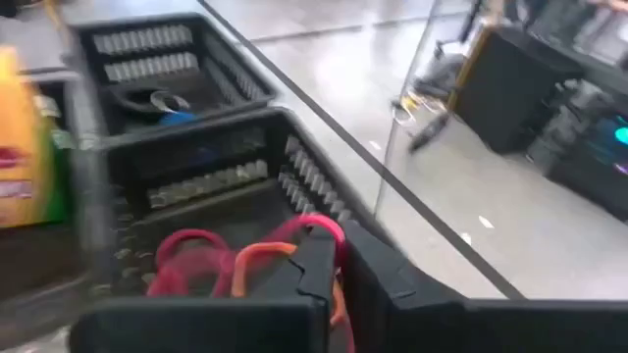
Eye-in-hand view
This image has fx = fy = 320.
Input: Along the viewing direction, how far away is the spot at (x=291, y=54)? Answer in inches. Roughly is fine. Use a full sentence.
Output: Seen from the camera, the spot at (x=291, y=54) lies at a depth of 104in.
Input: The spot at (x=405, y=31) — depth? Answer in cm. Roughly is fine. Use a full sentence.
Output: From the viewpoint of this photo, the spot at (x=405, y=31) is 333cm away.
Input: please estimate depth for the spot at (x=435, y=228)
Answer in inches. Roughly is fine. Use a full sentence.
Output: The spot at (x=435, y=228) sits 60in from the camera.
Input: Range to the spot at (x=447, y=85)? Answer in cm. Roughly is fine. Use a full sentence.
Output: The depth of the spot at (x=447, y=85) is 247cm.
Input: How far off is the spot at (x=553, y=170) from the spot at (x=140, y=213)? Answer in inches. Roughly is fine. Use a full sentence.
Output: The Euclidean distance from the spot at (x=140, y=213) to the spot at (x=553, y=170) measures 90in.
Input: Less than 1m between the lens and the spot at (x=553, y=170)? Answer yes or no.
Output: No
